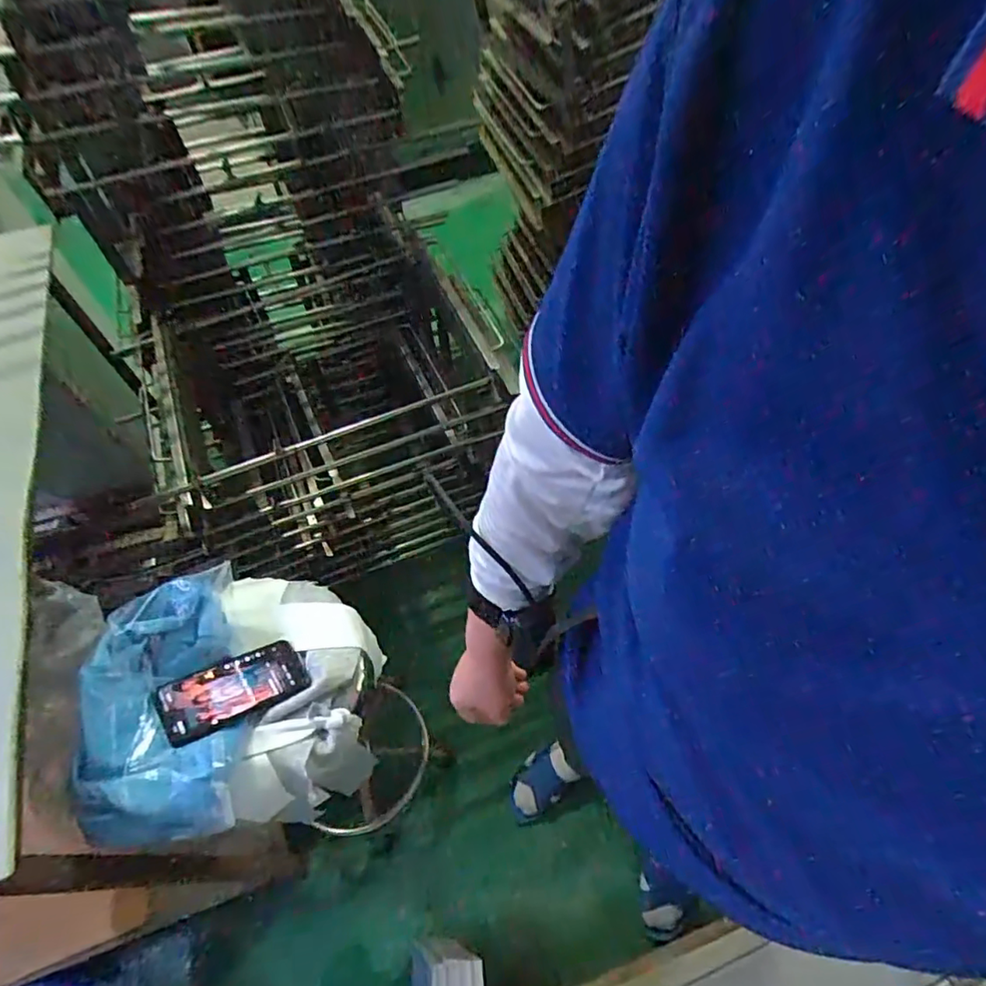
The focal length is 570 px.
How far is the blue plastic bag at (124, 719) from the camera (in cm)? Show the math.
Opposite edges: (143, 595), (167, 845)
Real span across the view ≈ 28.8 cm
Apparent span = √((167 − 143)² + (845 − 595)²) = 251 px
Depth = focal length × real span ÷ apparent span = 570 × 28.8 ÷ 251 = 65.4 cm
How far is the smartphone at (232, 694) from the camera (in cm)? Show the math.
Opposite edges: (161, 722), (304, 663)
Real span across the view ≈ 18.6 cm
Apparent span = √((304 − 161)² + (722 − 663)²) = 155 px
Depth = focal length × real span ÷ apparent span = 570 × 18.6 ÷ 155 = 68.4 cm
